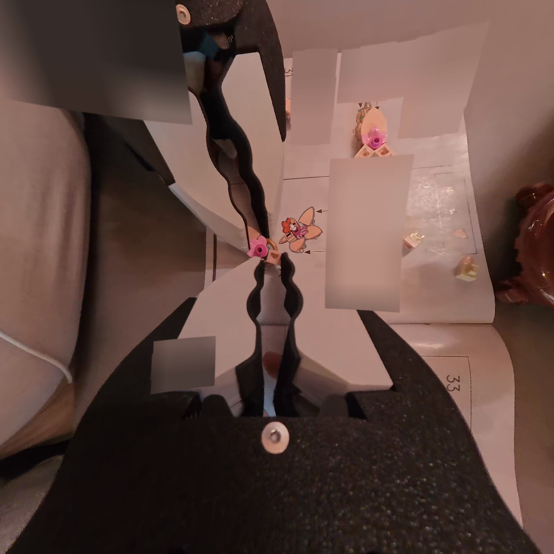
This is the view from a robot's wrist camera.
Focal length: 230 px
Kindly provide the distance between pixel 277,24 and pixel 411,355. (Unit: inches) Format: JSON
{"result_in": 10.1}
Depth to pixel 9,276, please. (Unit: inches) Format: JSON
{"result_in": 5.1}
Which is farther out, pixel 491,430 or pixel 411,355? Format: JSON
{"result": "pixel 491,430"}
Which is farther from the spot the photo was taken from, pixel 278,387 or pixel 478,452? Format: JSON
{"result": "pixel 278,387"}
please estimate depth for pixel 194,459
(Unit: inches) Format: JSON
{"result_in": 1.8}
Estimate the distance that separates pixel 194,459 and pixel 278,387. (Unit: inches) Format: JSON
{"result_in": 4.1}
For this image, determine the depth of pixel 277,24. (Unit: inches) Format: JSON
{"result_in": 7.3}
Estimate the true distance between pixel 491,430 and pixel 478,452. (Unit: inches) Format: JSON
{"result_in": 4.4}
